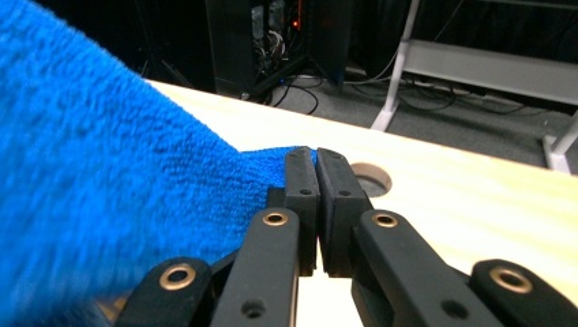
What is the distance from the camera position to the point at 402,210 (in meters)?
0.255

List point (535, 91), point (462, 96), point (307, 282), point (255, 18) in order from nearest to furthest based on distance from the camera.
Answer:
point (307, 282), point (535, 91), point (255, 18), point (462, 96)

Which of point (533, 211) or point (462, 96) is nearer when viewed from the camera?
point (533, 211)

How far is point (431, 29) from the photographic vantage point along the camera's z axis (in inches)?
59.16

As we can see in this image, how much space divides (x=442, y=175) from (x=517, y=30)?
1.592m

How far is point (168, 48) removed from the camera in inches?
52.72

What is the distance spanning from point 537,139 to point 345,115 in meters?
0.911

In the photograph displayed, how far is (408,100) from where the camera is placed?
1690 millimetres

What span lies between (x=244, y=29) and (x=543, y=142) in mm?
1477

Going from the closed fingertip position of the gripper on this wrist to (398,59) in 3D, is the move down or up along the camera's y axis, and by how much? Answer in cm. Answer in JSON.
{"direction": "up", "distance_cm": 48.4}

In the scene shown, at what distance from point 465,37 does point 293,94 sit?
0.937 metres

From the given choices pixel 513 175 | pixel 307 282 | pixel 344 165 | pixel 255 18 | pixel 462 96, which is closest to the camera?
pixel 344 165

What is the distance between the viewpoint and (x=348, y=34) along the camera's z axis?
51.96 inches

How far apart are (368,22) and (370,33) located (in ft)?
0.194

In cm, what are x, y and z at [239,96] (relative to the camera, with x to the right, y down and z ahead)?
(-27.0, -36.9, 162.9)

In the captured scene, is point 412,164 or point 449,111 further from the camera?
point 449,111

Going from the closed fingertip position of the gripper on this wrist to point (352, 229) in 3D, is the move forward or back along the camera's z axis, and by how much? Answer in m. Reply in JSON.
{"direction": "back", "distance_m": 0.035}

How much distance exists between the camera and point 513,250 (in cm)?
22.4

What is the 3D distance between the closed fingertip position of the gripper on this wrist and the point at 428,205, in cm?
18.8

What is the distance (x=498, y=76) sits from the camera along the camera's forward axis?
1244 millimetres

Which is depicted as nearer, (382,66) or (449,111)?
(449,111)

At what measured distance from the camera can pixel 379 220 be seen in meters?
0.072

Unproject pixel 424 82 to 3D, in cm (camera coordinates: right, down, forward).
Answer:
(81.5, -48.4, 176.6)

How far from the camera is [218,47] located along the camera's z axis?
147.0 cm

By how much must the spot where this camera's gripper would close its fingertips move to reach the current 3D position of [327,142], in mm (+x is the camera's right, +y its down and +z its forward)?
(35, -30, 218)

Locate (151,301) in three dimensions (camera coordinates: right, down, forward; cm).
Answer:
(-2.3, 2.4, 5.0)

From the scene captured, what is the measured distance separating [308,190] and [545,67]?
1.510m
